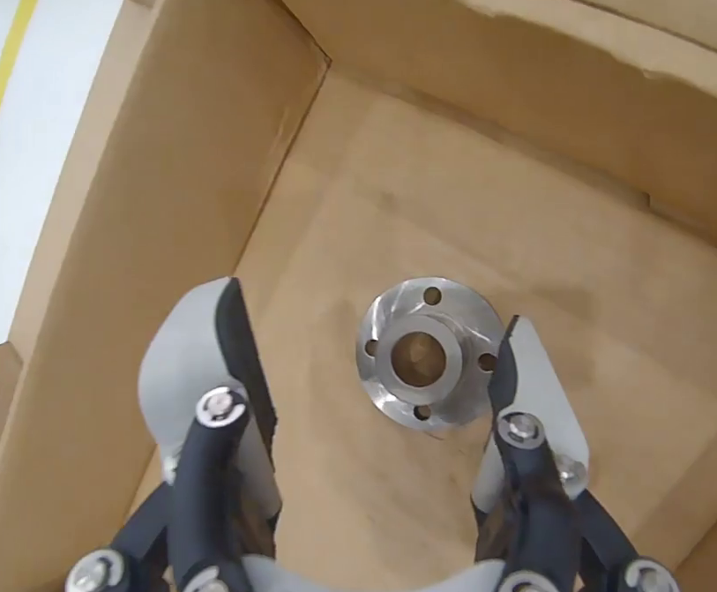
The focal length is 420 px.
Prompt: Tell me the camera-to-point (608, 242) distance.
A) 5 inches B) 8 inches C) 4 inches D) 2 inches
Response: A

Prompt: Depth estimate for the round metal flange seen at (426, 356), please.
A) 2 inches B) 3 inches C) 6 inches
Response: C

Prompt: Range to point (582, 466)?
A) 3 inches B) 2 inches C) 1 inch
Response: A

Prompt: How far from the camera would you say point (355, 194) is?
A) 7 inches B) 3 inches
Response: A

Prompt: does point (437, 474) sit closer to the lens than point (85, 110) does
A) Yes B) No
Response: A

